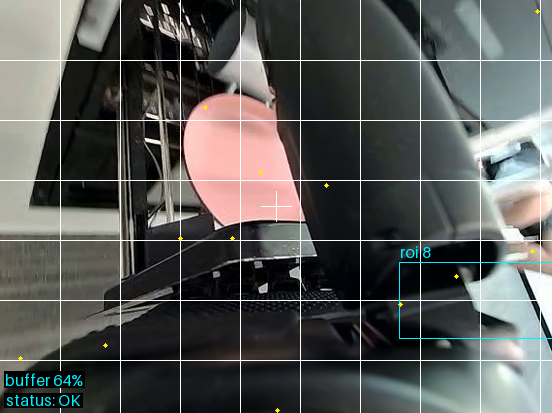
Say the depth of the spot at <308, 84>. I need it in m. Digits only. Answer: 0.066
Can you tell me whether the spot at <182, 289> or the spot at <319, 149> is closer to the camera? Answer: spot at <319, 149>
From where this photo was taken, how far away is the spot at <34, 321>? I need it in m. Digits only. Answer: 0.558
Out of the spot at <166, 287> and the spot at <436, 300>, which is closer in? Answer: spot at <436, 300>
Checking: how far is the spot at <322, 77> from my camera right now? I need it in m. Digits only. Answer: 0.064
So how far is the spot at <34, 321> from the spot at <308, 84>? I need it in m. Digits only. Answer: 0.732
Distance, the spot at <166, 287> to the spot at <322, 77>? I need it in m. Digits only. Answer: 0.081
